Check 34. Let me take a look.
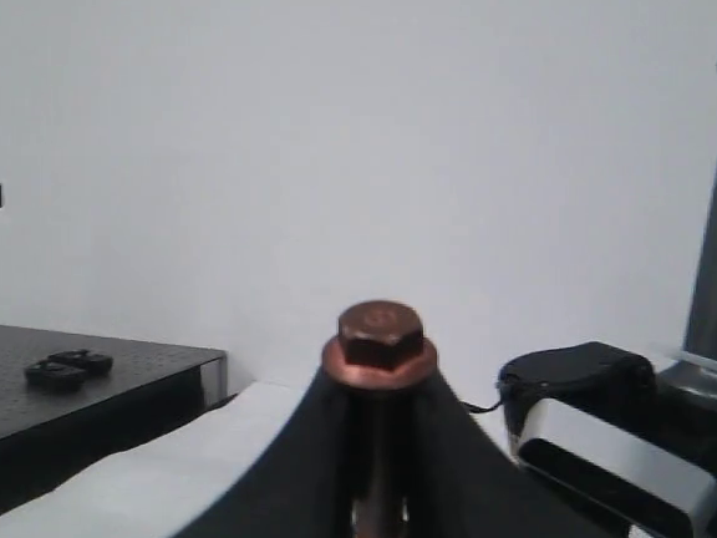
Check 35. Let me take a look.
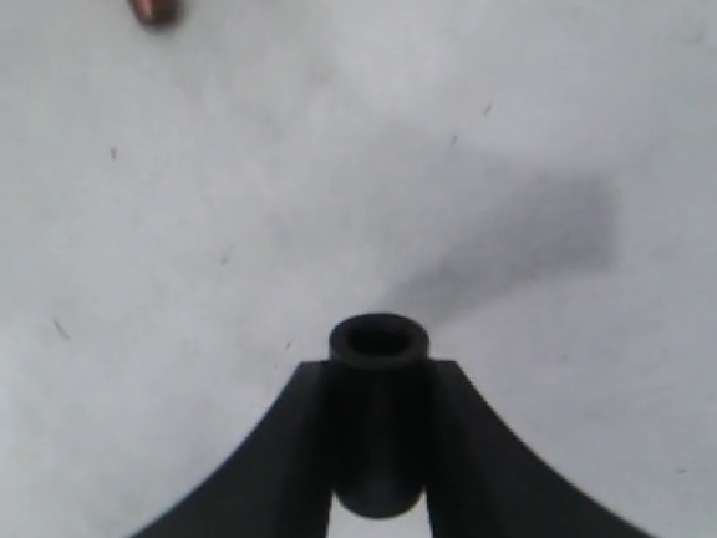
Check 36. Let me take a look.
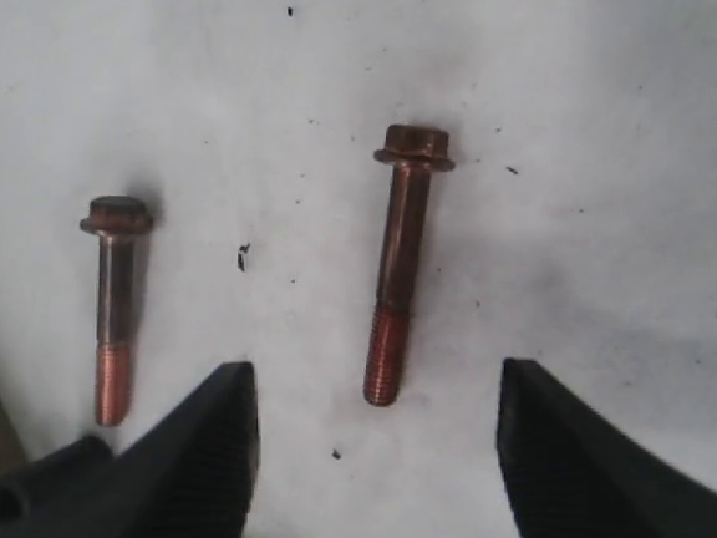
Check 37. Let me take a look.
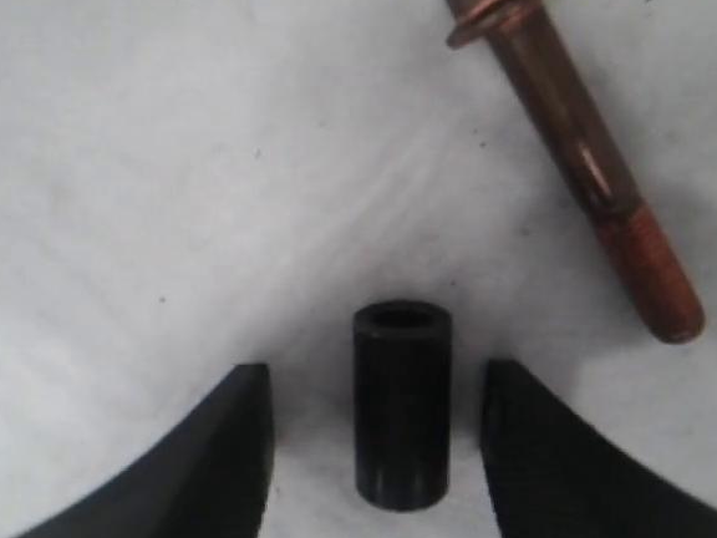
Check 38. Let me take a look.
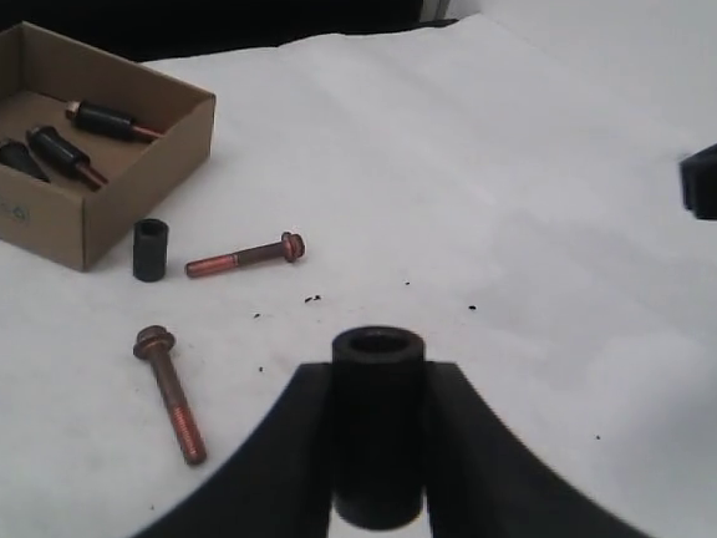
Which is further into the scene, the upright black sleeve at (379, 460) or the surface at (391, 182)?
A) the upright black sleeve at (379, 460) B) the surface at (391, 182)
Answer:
B
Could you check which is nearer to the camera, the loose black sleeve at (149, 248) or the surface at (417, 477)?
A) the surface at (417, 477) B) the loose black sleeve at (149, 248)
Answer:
A
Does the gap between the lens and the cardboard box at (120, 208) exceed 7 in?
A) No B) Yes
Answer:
B
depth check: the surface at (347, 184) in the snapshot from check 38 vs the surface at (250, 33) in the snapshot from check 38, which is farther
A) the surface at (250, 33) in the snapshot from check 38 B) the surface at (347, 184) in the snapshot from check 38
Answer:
A
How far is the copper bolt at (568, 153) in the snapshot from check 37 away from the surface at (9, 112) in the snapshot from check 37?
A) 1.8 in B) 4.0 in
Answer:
B
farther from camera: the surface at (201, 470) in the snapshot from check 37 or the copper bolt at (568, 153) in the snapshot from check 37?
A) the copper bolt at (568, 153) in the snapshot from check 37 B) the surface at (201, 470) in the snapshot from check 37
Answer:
A
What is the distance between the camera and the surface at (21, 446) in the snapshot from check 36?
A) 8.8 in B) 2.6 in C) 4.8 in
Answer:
A
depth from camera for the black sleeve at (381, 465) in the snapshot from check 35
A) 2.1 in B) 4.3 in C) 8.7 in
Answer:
B
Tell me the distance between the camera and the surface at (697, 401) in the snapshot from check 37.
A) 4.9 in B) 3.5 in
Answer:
A
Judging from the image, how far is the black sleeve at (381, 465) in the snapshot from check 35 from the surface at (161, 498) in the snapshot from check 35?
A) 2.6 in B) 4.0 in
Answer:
A
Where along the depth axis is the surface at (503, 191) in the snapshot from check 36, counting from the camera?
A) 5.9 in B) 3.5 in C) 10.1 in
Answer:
A
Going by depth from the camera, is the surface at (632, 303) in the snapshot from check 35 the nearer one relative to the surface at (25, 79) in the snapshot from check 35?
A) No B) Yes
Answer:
A
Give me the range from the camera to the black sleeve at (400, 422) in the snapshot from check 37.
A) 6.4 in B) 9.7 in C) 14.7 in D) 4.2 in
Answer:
D
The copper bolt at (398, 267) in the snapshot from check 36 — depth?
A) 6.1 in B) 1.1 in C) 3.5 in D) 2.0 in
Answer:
A
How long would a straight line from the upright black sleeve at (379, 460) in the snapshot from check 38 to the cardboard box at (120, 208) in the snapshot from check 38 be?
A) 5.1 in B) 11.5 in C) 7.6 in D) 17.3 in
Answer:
B
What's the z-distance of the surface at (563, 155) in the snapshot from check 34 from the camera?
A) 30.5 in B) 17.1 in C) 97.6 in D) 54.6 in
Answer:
A
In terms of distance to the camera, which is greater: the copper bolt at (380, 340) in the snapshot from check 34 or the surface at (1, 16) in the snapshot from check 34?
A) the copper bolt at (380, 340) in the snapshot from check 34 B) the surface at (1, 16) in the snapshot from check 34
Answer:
B
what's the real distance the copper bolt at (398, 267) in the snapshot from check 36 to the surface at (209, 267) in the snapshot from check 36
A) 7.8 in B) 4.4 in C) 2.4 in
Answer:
C
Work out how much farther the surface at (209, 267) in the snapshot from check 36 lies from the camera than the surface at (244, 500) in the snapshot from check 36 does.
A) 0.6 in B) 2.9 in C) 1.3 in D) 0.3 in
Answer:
B
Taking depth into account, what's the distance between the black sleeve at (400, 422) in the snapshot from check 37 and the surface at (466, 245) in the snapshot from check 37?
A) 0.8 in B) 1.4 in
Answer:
B
